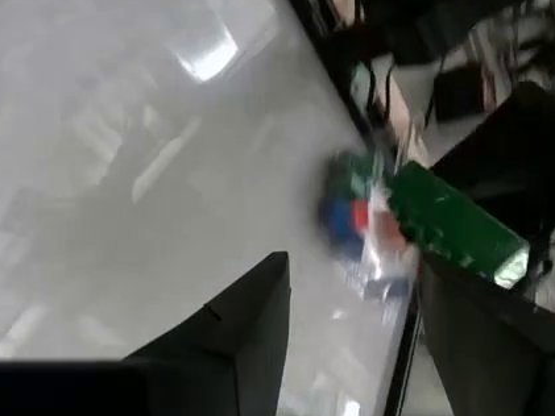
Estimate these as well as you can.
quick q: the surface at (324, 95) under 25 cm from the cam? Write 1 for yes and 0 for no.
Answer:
0
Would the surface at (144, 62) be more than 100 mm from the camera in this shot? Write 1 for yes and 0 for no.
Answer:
1
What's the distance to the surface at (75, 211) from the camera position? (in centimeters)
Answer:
28.7
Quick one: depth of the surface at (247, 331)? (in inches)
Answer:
2.7
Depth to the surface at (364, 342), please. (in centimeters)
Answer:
54.1
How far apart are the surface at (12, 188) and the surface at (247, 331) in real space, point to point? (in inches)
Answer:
9.7
